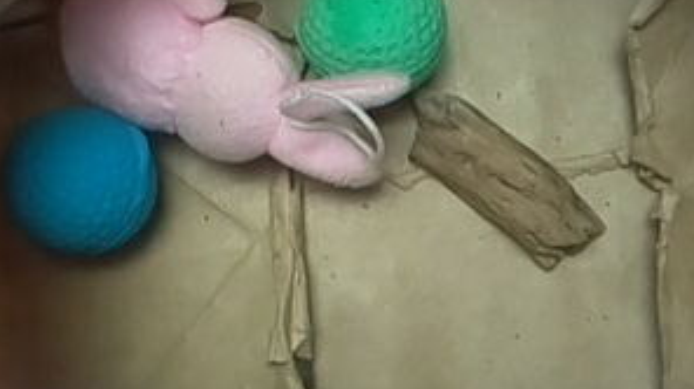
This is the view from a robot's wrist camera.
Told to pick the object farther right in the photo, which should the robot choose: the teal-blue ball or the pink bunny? the pink bunny
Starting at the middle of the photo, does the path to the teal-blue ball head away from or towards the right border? away from
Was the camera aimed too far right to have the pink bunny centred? yes
